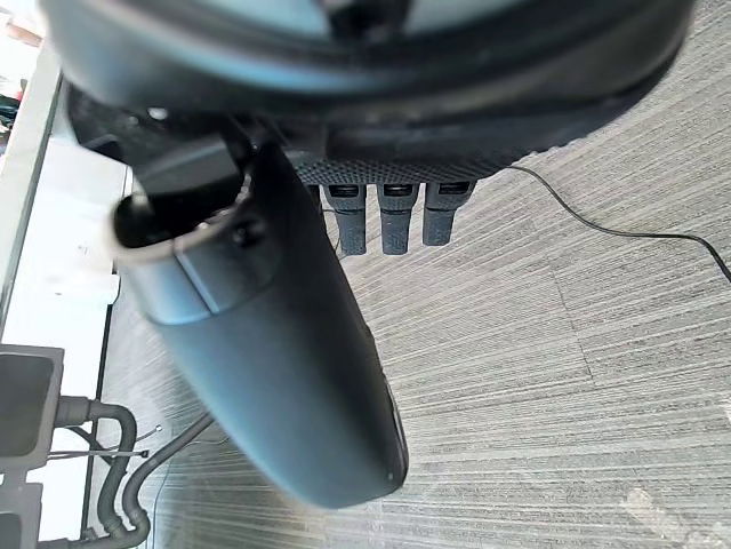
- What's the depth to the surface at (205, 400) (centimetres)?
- 6.3cm.
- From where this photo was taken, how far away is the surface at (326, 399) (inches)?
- 2.5in.
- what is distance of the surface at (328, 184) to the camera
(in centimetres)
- 9.5cm.
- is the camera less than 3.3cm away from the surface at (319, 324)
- No.
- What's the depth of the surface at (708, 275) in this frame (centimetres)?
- 49.3cm.
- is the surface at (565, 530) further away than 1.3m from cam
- No.
